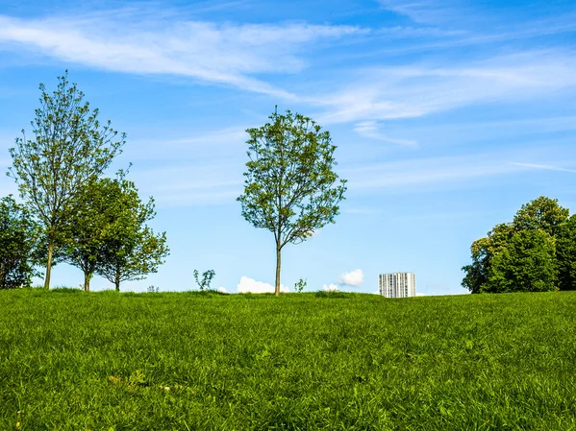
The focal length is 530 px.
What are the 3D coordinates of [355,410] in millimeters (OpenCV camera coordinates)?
(780, 2263, 6105)

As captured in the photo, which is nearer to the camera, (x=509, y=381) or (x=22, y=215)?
(x=509, y=381)

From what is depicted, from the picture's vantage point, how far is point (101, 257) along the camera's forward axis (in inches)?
2043

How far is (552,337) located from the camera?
1116 centimetres

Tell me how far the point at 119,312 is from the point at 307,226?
24.8m

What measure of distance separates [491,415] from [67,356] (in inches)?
261

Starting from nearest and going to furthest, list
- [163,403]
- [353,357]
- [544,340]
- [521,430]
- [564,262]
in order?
[521,430], [163,403], [353,357], [544,340], [564,262]

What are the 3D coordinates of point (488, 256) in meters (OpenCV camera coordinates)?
(27.37, 5.63, 71.73)

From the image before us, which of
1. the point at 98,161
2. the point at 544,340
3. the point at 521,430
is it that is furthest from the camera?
the point at 98,161

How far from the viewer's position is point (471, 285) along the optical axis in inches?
2817

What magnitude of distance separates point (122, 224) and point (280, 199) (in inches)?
656

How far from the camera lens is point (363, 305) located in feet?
62.4

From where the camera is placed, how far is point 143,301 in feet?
62.5

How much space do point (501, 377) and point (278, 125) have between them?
109 ft

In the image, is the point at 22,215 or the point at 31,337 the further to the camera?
the point at 22,215

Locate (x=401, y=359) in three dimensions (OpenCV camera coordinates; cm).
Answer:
(200, 254, 928)

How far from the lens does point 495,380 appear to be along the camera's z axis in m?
7.26

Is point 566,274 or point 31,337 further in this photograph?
point 566,274

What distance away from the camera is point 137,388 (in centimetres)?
722

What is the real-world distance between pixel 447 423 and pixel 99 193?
37.5 m

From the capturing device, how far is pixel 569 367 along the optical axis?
28.0 ft

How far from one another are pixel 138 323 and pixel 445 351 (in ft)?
22.7

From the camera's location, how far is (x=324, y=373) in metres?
7.91
